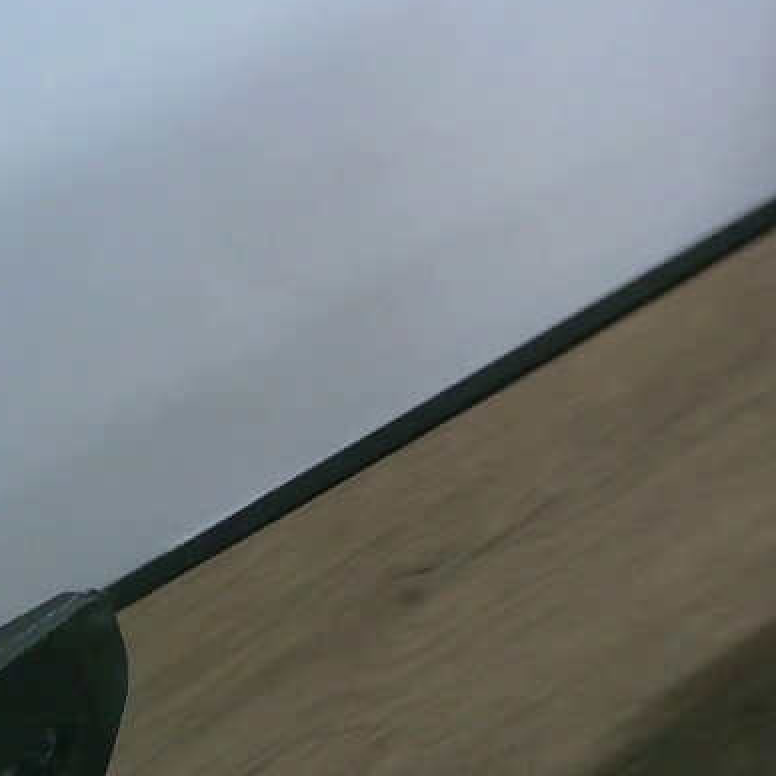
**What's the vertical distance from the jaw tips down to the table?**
334 mm

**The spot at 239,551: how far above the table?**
0 mm

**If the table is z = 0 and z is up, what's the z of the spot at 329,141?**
208 mm

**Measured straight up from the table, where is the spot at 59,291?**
206 mm

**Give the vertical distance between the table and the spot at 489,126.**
170 mm

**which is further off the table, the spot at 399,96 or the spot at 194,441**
the spot at 399,96

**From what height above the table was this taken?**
429 mm

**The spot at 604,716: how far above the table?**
0 mm

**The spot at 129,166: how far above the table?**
245 mm

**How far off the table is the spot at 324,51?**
250 mm

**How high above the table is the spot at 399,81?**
219 mm

